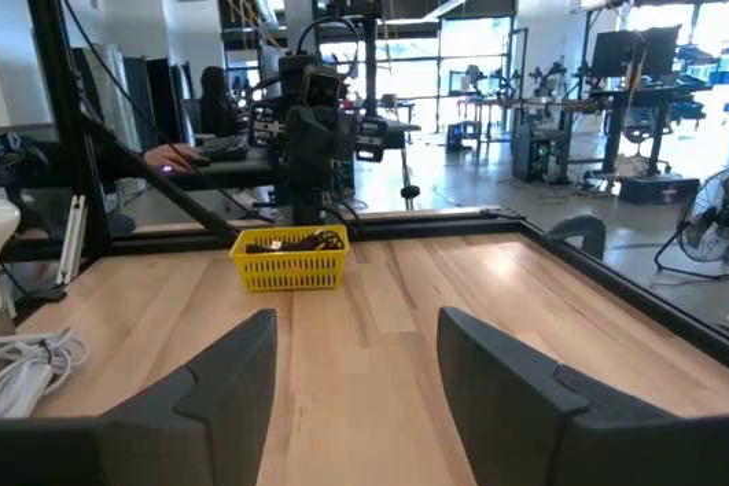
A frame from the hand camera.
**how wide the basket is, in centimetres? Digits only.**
14.1

